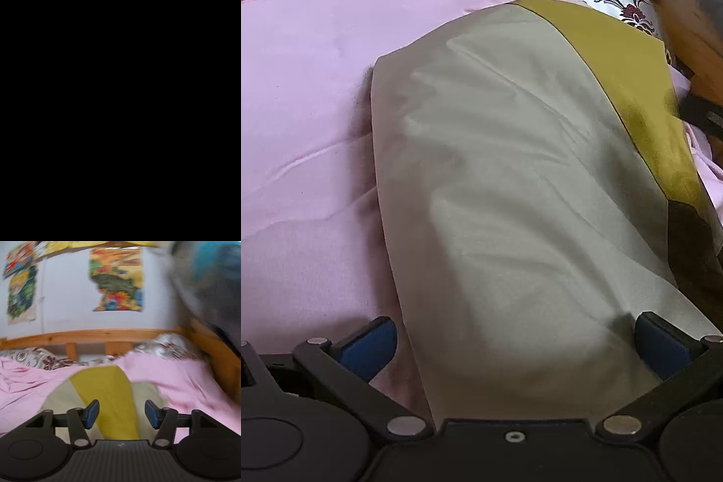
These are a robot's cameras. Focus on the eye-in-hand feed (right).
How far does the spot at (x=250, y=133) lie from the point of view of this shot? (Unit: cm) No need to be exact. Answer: 18 cm
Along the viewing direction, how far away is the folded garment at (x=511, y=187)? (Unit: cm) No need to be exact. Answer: 14 cm
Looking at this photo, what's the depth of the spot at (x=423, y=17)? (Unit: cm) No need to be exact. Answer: 29 cm
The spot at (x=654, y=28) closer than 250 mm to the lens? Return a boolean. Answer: false
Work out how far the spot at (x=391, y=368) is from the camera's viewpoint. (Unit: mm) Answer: 140 mm
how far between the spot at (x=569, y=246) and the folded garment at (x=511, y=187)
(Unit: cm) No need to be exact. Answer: 3 cm
